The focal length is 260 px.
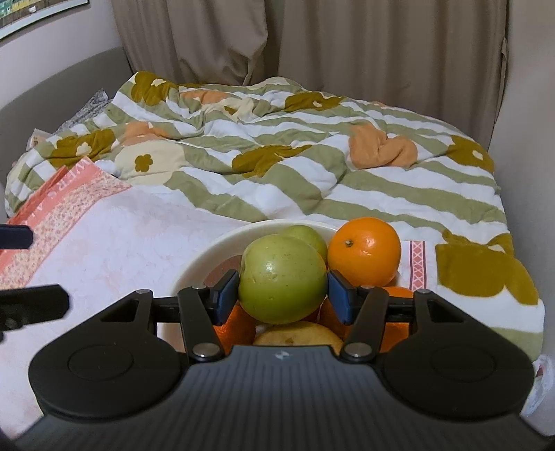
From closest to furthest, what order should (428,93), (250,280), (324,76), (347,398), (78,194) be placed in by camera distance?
(347,398), (250,280), (78,194), (428,93), (324,76)

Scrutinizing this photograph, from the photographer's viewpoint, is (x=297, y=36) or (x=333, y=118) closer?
(x=333, y=118)

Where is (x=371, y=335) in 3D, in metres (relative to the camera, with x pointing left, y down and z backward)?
(-0.025, 0.034, -0.064)

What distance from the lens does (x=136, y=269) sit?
0.832ft

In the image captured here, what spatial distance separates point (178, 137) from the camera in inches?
34.77

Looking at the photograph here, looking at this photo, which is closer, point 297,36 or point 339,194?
point 339,194

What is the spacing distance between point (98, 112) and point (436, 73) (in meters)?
1.735

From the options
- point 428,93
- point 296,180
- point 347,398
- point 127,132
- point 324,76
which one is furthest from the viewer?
point 324,76

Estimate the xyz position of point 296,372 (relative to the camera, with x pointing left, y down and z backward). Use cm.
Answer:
(-0.3, 3.6, -5.0)

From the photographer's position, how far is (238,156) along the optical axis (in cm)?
71.2

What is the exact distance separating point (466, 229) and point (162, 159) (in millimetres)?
854

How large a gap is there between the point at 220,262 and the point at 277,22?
1.221 m

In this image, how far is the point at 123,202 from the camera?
34.8cm

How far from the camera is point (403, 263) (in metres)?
0.249

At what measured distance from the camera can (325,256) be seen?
200mm

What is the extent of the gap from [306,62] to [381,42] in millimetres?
389

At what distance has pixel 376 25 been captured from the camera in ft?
2.839

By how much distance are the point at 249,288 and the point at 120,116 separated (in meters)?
1.206

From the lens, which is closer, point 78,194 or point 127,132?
point 78,194

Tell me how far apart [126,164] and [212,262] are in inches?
27.29

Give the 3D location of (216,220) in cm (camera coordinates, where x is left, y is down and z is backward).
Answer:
(8.4, 0.9, -32.8)

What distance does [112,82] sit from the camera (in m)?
1.238

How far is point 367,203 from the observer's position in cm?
59.2
